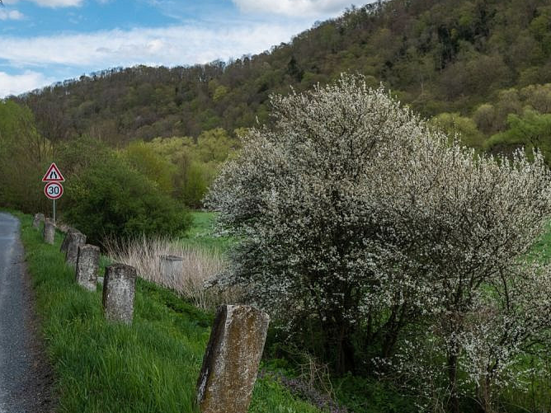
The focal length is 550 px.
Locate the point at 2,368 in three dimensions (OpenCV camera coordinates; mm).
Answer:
(-2783, 1672, 6084)

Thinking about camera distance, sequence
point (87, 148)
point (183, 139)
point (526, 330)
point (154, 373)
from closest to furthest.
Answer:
point (154, 373), point (526, 330), point (87, 148), point (183, 139)

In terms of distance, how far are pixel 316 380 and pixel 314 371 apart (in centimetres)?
111

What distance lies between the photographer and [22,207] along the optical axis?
3806 cm

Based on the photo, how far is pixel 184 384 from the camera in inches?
164

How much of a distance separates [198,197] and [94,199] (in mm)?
31442

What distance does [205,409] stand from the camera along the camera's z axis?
3.67 meters

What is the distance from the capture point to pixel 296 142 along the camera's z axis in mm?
10356

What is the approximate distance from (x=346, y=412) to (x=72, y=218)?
17737mm

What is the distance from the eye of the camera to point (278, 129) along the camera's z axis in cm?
1122

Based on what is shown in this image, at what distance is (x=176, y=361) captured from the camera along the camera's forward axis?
16.8 ft

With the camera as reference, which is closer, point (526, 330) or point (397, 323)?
point (526, 330)

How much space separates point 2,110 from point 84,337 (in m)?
58.5

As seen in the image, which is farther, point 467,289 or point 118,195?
point 118,195

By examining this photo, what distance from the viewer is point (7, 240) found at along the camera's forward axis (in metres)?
20.7

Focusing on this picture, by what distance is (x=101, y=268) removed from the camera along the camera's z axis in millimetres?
13864

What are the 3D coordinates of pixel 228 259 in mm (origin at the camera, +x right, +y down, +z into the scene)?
(-937, 1086, 11571)

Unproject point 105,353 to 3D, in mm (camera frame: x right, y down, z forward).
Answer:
(-1503, 1316, 5182)

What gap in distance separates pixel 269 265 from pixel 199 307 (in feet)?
8.89

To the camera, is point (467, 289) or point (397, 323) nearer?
point (467, 289)

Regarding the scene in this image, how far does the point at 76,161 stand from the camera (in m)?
30.0

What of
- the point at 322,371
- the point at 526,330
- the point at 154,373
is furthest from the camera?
the point at 322,371

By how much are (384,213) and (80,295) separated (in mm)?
4573
